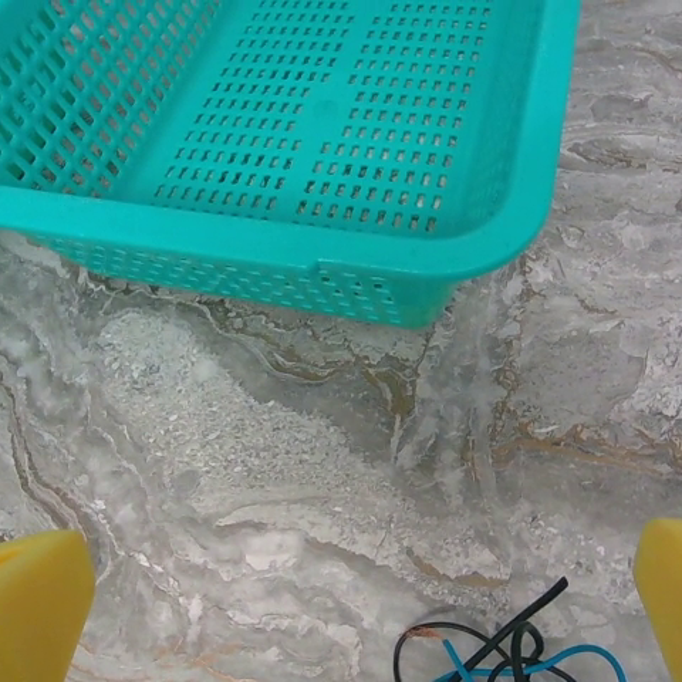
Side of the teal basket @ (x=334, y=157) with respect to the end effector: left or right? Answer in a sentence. For the teal basket @ (x=334, y=157), it's left.
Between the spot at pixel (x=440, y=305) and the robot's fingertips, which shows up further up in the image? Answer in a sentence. In the image, the spot at pixel (x=440, y=305) appears further up.
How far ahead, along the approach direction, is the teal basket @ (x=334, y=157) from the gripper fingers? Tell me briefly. 26.5 cm in the pointing direction.
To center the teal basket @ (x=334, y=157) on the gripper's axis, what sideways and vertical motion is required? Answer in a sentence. Move the gripper 1.3 cm to the left and 3.2 cm up.
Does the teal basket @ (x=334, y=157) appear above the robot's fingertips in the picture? Yes.
